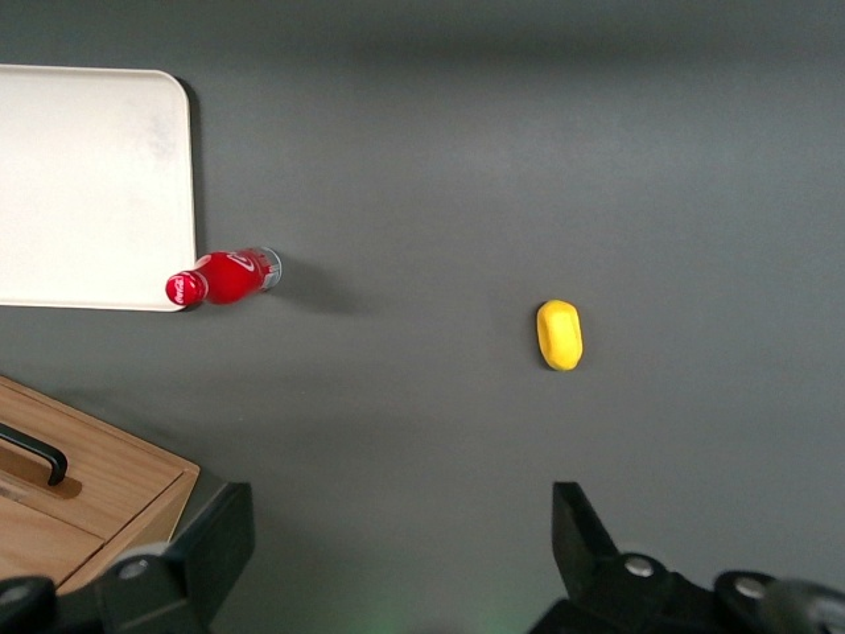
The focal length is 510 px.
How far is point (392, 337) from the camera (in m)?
0.61
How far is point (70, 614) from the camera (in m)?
0.09
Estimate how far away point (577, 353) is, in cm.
57.0
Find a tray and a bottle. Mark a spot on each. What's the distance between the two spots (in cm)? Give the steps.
Tray: pixel (95, 139), depth ≈ 57.2 cm
Bottle: pixel (225, 276), depth ≈ 46.4 cm
Gap across the image ≈ 25.3 cm
Depth gap = 57.2 - 46.4 = 10.8 cm
Total distance = sqrt(gap across the image^2 + depth gap^2) = sqrt(25.3^2 + 10.8^2) = 27.5 cm
